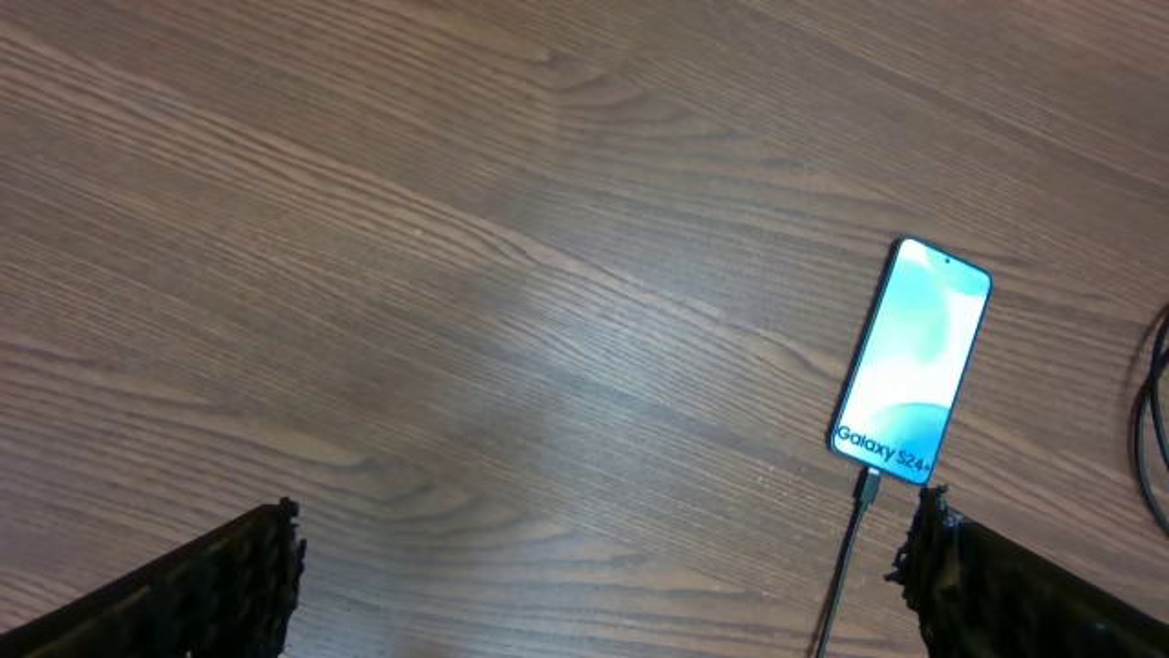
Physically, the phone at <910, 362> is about 155 mm in length.
